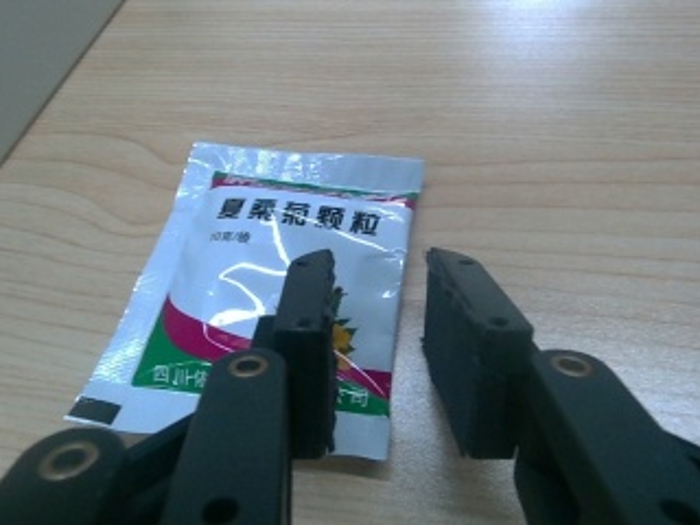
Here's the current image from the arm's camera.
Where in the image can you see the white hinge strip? not in the image
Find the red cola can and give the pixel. red cola can not found
How far away from the viewer does the silver sachet at (257, 289) sit? Round it. Don't use digits. eleven centimetres
Compute the depth of the tabletop at (589, 141) in camera coordinates. Round it. Don't use digits. fourteen centimetres
How far from the camera would you say the spot at pixel (357, 340) is? Round it. Don't use digits. eleven centimetres
